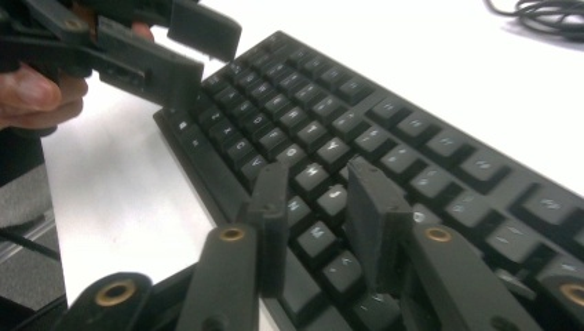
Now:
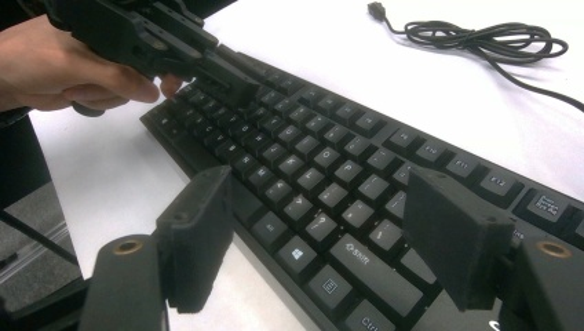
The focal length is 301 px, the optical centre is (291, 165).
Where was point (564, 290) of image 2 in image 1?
on the gripper
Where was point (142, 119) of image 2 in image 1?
[156, 116]
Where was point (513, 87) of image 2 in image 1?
out of view
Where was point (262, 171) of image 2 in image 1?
[317, 230]
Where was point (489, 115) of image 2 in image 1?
out of view
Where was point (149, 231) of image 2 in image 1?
[159, 284]
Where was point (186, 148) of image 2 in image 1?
[210, 170]
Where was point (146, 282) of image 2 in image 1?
on the gripper
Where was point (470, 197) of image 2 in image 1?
on the gripper
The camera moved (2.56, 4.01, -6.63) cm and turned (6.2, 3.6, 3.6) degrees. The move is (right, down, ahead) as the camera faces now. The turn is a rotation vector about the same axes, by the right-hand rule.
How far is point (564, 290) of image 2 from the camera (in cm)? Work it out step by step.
Same point in image 1: it moves with the camera, so can't triangulate
Depth by eye ≈ 5.2 cm
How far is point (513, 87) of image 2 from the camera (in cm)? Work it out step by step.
Same point in image 1: out of view, so can't triangulate
Depth by eye ≈ 22.7 cm
